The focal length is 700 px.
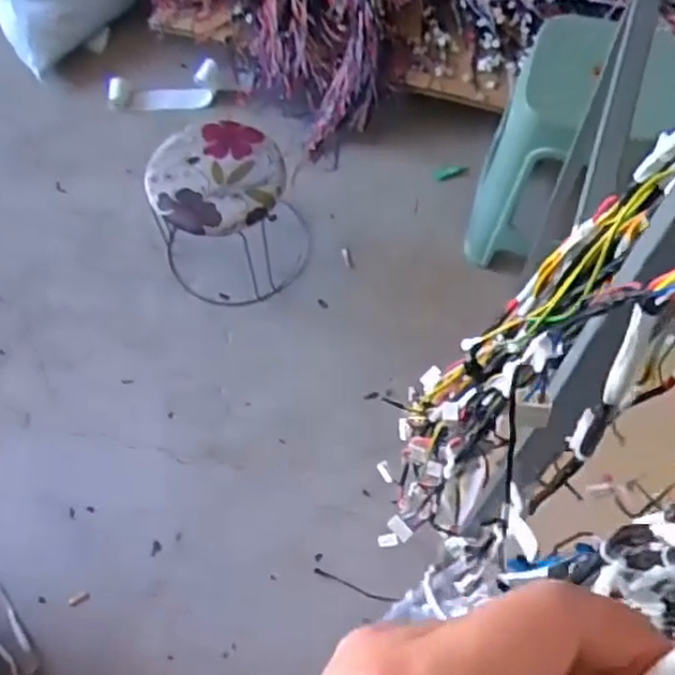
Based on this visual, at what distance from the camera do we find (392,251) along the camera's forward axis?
5.226 ft

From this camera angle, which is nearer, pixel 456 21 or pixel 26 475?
pixel 26 475

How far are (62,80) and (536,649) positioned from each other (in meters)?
1.849

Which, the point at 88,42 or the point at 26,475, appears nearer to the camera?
the point at 26,475

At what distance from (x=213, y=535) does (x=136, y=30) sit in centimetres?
124.9

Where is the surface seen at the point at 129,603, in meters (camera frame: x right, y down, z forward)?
(-0.386, 0.493, 1.296)

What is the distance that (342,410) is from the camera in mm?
1428

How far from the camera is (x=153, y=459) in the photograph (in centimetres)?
140.4

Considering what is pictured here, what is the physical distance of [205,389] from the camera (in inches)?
57.59

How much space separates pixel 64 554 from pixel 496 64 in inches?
54.70

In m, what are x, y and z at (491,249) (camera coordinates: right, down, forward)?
(0.324, -0.186, 1.474)

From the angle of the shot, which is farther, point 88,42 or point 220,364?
point 88,42

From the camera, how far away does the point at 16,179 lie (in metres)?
1.624

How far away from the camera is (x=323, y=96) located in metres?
1.658

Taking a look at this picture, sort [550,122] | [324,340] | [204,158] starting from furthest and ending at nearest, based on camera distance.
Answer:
[324,340], [204,158], [550,122]

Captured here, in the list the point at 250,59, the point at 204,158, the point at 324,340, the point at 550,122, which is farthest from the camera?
the point at 250,59

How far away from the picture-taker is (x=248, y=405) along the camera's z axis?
145.7cm

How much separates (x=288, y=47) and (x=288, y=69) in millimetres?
47

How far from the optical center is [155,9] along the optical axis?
1675mm

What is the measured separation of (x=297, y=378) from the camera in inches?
57.90

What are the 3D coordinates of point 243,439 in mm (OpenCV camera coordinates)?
(-190, 208, 1421)

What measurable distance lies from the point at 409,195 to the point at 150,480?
2.801 ft

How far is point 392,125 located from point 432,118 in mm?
94
